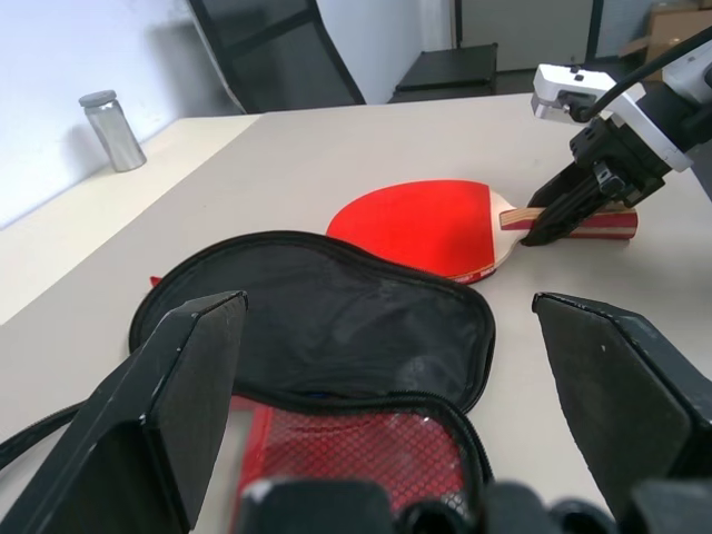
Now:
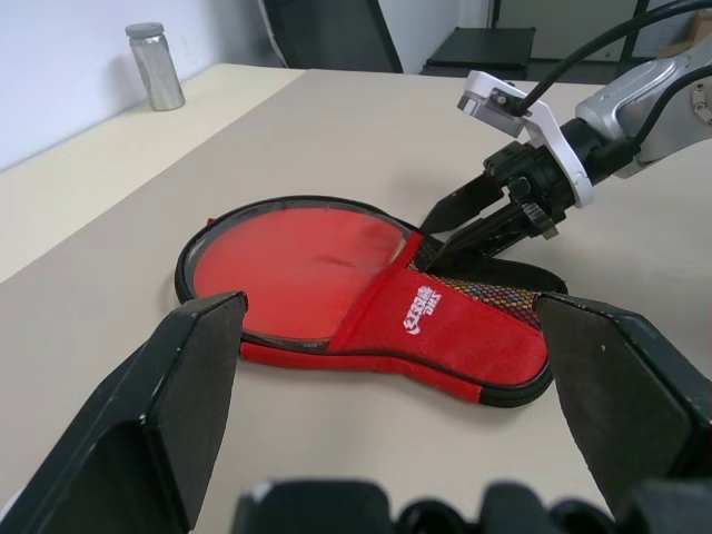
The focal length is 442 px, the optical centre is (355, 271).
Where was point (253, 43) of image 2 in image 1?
[212, 96]
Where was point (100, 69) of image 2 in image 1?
[60, 140]
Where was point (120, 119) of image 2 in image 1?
[85, 184]
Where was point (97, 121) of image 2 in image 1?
[61, 190]
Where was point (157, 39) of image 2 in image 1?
[110, 105]
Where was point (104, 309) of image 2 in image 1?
[51, 376]
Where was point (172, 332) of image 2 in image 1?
on the gripper
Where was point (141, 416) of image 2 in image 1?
on the gripper
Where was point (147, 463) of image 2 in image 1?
on the gripper
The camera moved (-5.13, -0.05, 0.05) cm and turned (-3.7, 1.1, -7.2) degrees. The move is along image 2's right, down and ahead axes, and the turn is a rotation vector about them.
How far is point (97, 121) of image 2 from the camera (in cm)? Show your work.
Same point in image 1: (61, 190)
Lens distortion: small
Without the rotation = (61, 190) rotated by (3.7, -1.1, 7.2) degrees = (58, 121)
Parallax in x = 58 - 97 = -39 px
Pixels from centre = 58 - 355 = -297 px
Depth = (focal length * move right - pixels from centre * move ahead) / parallax = (442 * (-5.13) - (-297) * 0.05) / (-39) = (-2267.46 - (-14.85)) / (-39) = -2252.61 / (-39) = 57.8 cm
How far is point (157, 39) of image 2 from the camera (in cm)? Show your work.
Same point in image 1: (110, 105)
Lens distortion: small
Without the rotation = (110, 105) rotated by (3.7, -1.1, 7.2) degrees = (117, 38)
Parallax in x = 117 - 157 = -40 px
Pixels from centre = 117 - 355 = -238 px
Depth = (focal length * move right - pixels from centre * move ahead) / parallax = (442 * (-5.13) - (-238) * 0.05) / (-40) = (-2267.46 - (-11.9)) / (-40) = -2255.56 / (-40) = 56.4 cm
